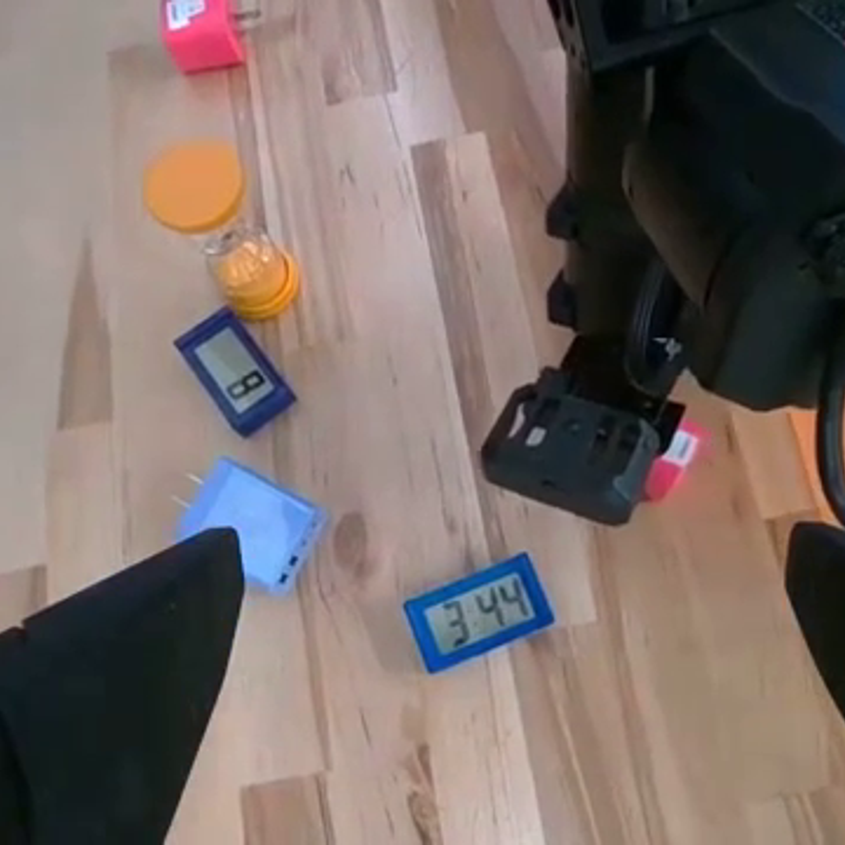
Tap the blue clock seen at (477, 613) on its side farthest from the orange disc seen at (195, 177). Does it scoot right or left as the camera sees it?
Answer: left
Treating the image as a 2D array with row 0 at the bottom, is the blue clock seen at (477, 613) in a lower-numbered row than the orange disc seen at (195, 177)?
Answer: yes
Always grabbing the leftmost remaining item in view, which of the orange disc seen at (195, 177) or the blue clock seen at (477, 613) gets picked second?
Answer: the blue clock
